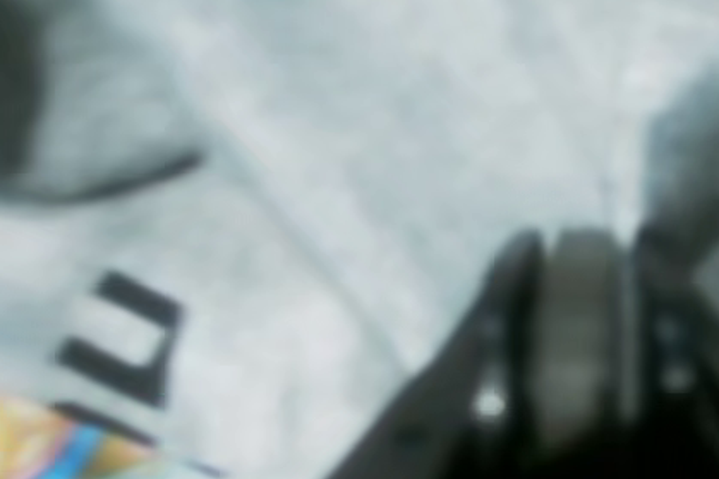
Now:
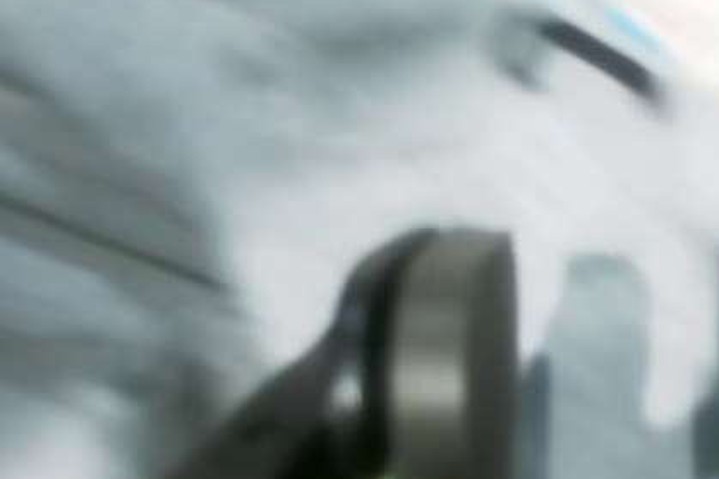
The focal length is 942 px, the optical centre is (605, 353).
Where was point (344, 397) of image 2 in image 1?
on the gripper
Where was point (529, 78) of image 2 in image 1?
out of view
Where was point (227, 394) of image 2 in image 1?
[55, 8]
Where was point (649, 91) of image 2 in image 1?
out of view
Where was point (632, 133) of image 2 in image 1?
out of view
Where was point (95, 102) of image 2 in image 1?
out of view
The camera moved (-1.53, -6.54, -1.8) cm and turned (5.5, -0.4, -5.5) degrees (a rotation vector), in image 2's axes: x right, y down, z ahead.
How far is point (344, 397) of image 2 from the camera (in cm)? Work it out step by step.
Same point in image 1: it moves with the camera, so can't triangulate
Depth by eye: about 8.6 cm
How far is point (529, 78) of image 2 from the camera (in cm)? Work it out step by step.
Same point in image 1: out of view, so can't triangulate
Depth by eye: about 20.1 cm
